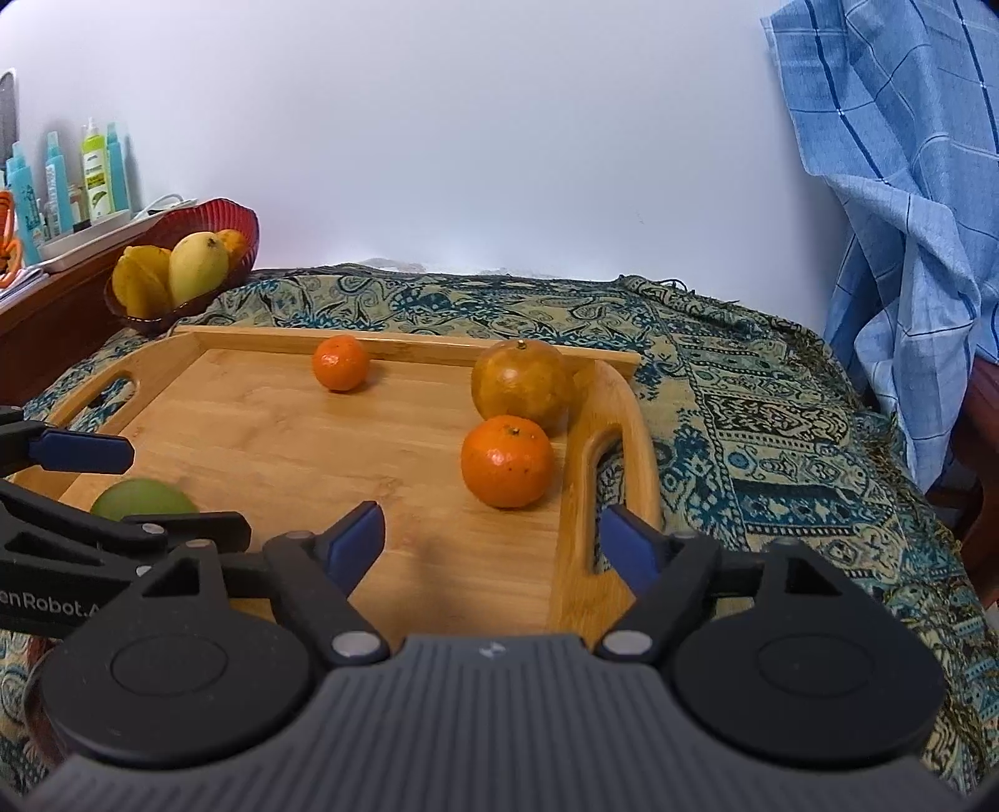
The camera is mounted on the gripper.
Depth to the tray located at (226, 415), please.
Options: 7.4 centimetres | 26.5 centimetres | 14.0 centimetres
26.5 centimetres
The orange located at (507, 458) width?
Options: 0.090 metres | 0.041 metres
0.041 metres
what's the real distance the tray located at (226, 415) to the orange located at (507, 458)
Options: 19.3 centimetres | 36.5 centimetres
19.3 centimetres
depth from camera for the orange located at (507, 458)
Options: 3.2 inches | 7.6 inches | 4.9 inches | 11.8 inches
7.6 inches
